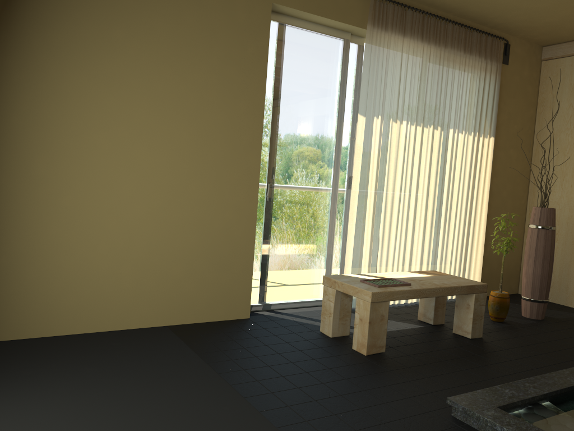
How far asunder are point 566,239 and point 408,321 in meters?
2.20

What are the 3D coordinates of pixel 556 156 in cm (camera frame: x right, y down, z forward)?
(277, -53, 512)

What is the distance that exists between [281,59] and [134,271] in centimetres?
193

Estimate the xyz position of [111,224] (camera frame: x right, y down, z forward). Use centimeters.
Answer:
(-111, 10, 314)

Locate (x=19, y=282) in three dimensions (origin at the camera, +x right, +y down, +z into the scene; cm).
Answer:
(-156, 43, 290)

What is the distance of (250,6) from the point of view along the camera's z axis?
350 centimetres

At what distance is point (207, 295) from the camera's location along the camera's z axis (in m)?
3.52

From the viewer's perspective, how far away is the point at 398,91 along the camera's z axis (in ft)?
13.9

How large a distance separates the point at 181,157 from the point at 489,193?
324 centimetres

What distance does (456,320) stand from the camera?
3699 millimetres

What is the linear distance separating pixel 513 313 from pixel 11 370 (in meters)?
3.95

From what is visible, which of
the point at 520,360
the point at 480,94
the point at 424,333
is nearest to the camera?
the point at 520,360

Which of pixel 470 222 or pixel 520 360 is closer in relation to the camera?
pixel 520 360

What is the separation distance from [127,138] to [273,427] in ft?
6.42

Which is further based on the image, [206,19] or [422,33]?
[422,33]

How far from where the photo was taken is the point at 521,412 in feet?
7.88

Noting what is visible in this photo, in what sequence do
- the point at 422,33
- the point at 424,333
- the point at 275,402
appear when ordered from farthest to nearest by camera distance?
the point at 422,33 → the point at 424,333 → the point at 275,402

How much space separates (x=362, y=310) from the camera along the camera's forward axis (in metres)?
3.11

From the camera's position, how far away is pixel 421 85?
4359mm

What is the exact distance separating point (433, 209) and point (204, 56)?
8.14ft

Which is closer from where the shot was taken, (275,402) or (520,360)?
(275,402)

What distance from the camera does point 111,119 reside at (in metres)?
3.08

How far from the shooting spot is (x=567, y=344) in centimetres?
365
